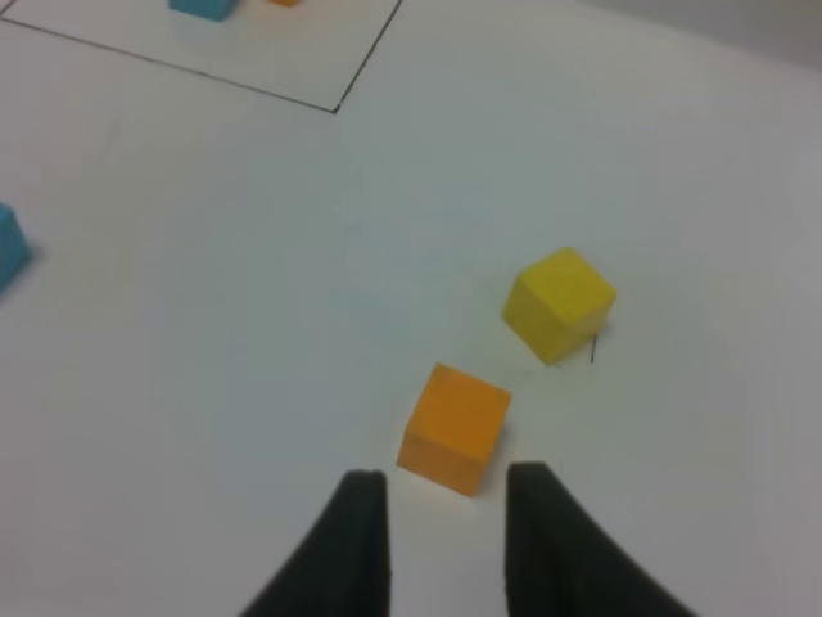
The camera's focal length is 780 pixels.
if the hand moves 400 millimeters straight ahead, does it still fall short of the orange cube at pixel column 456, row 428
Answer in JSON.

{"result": false}

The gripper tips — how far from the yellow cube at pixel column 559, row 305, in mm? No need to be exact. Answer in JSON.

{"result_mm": 300}

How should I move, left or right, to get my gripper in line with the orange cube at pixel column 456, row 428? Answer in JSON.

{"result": "right"}

